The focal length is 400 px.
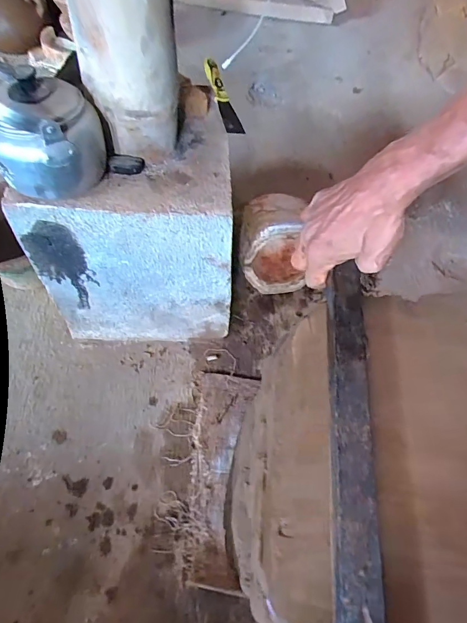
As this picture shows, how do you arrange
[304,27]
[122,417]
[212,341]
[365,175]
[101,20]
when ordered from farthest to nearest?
[304,27]
[212,341]
[122,417]
[101,20]
[365,175]

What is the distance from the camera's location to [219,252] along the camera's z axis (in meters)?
0.697

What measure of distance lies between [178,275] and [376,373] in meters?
0.455

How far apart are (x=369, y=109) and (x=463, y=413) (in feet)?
4.752

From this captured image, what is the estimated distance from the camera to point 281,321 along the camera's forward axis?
1.001m

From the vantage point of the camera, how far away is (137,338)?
0.928 meters

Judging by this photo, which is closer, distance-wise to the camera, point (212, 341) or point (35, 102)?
point (35, 102)

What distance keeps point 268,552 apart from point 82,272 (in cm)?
56.4

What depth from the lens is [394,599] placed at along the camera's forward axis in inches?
11.36

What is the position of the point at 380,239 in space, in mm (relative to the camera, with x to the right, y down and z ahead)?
(134, -66, 367)

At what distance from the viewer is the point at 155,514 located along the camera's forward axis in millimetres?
752

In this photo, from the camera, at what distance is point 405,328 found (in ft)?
1.283

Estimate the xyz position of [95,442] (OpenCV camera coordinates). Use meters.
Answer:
(-0.276, 0.261, 0.805)

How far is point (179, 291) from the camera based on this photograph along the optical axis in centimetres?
78.3

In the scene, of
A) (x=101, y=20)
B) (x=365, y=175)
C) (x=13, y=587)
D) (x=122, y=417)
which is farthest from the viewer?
(x=122, y=417)

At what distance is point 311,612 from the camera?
0.291m

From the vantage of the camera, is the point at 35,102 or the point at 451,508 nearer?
the point at 451,508

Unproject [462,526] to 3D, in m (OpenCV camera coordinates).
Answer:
(0.180, 0.169, 0.316)

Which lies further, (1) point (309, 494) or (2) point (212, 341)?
(2) point (212, 341)

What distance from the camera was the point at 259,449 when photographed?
375 millimetres

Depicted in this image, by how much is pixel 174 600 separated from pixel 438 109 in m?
1.763

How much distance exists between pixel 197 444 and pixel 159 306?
0.959 ft

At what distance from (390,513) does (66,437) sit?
67.9cm
